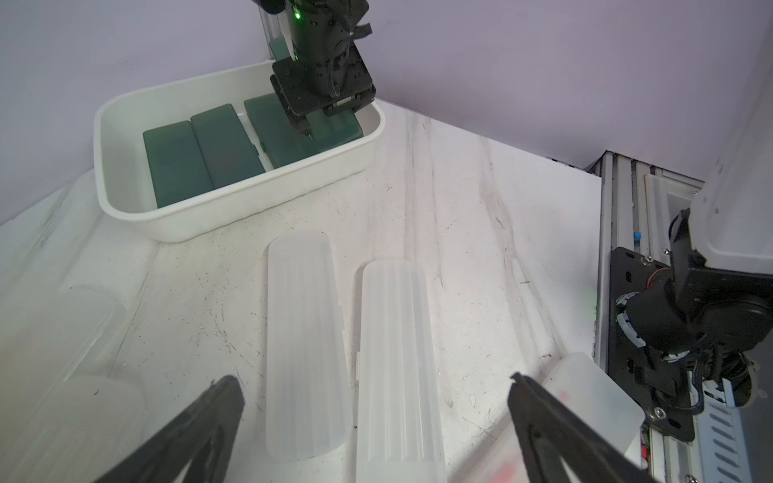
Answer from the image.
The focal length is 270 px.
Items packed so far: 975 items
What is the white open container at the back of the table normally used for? It is used for holding and storing smaller items together.
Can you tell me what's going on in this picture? A robot's gripper looks over a pale marbled table with long translucent cases lying on it, while another robot arm reaches into a white bin of dark green items.
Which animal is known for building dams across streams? The beaver
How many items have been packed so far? 975 items
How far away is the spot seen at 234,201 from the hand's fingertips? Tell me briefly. Around 305 mm to the spot seen at 234,201.
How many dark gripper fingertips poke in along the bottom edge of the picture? Two
